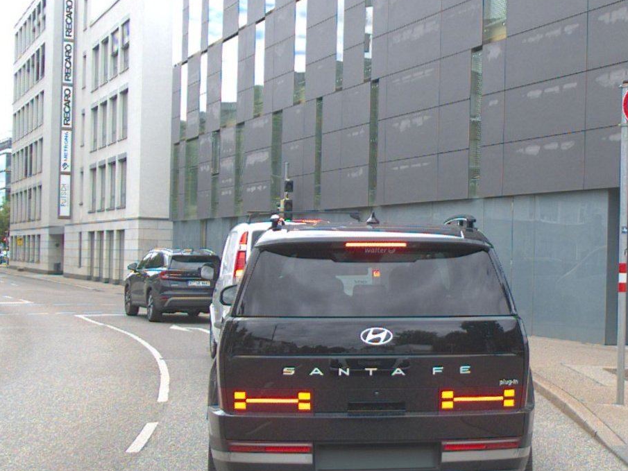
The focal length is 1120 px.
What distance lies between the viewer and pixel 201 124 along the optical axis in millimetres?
45982

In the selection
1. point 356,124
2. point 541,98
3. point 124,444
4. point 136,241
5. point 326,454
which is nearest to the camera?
point 326,454

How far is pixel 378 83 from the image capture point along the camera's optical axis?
30.2 metres

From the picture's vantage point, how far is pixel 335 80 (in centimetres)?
3250

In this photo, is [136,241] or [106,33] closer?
[136,241]

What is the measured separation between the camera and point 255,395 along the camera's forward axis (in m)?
5.98

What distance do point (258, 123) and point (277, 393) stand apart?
3371cm

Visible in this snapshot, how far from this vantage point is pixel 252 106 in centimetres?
3960

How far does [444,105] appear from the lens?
2623 cm

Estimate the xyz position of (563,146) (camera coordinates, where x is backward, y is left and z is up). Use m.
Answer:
(-21.42, -4.84, 1.65)

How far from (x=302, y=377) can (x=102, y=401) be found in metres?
6.89

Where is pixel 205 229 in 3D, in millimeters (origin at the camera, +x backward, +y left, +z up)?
(-45888, 4357, 240)

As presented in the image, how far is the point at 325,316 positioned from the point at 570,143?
16.4m

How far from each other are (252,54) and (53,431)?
3052cm

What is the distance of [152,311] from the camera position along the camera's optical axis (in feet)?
87.0

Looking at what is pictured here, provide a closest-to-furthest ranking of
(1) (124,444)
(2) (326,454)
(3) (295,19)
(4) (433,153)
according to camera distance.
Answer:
(2) (326,454)
(1) (124,444)
(4) (433,153)
(3) (295,19)

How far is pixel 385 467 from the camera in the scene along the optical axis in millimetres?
5849

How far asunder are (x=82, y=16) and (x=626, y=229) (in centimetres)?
5717

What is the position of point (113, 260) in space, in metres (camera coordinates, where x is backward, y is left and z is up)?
(-63.33, 11.02, -1.31)

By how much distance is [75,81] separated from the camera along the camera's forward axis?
73.7 m

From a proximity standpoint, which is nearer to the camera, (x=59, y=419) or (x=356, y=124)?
(x=59, y=419)

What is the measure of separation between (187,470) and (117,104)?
178 feet

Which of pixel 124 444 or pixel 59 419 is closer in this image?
pixel 124 444
